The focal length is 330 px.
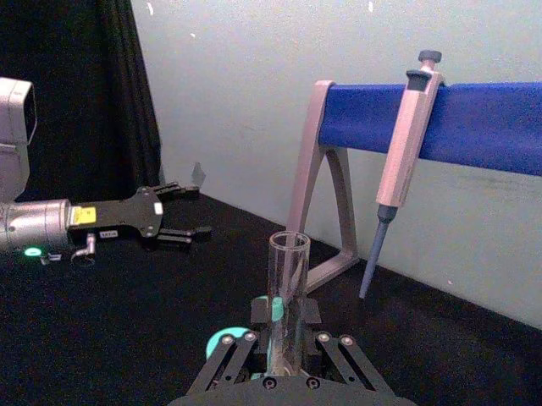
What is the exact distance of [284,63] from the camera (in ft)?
1.846

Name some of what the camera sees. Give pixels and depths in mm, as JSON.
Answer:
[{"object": "test tube", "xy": [288, 288], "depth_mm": 136}]

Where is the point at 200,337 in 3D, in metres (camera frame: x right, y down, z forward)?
(-0.079, 0.153, 0.380)

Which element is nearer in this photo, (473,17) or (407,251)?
(473,17)

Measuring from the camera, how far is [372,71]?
452 millimetres

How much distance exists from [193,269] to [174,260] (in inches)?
1.87

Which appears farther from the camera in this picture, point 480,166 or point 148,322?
point 148,322

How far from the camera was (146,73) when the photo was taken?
0.931 metres

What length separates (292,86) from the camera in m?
0.566

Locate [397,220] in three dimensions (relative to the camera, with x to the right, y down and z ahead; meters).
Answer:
(0.186, 0.025, 0.482)

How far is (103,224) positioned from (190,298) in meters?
0.158

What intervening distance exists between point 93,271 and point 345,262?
15.49 inches

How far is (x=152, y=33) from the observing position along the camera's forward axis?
0.852m

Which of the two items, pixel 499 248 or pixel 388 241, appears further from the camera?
pixel 388 241

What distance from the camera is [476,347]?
0.355 m

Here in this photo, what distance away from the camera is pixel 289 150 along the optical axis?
24.14 inches

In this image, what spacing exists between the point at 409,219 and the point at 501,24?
9.73 inches

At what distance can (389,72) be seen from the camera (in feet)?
1.430
